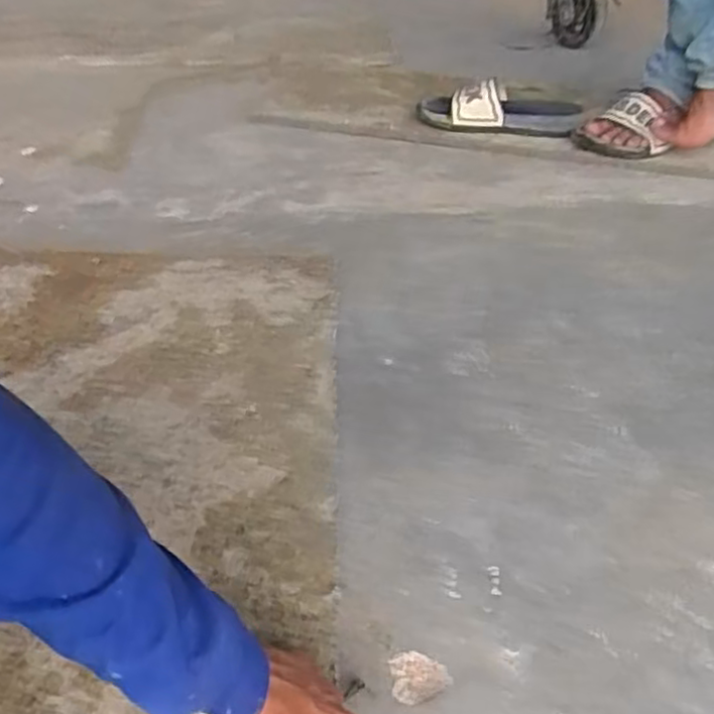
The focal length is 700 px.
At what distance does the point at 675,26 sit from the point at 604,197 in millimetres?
257

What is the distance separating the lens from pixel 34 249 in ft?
3.04

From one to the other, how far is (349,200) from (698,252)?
0.49m

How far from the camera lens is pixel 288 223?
101.6cm

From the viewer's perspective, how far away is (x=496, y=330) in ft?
2.71

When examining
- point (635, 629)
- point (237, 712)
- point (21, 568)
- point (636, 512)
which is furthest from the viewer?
point (636, 512)

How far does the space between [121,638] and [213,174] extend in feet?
3.07

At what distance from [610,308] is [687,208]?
1.020 ft

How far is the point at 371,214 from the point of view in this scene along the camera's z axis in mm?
1045

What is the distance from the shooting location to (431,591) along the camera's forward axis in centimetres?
56.6

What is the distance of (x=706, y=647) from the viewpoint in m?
0.54

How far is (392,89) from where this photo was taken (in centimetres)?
142.6

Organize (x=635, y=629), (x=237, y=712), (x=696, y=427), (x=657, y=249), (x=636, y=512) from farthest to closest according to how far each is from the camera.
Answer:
(x=657, y=249), (x=696, y=427), (x=636, y=512), (x=635, y=629), (x=237, y=712)

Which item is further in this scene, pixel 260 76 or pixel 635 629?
pixel 260 76

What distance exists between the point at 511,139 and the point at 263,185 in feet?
1.39

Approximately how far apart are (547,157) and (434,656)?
878 mm

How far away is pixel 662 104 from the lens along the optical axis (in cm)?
110.7

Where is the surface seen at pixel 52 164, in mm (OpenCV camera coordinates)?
(-511, -324, 1141)

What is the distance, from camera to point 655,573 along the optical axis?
58.6 centimetres

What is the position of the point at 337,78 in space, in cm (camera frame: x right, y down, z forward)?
(-4.3, -58.9, 147.6)

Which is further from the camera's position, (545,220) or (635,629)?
(545,220)

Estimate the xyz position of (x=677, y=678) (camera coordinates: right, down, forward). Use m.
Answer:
(0.226, 0.228, 0.522)

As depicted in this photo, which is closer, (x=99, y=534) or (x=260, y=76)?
(x=99, y=534)
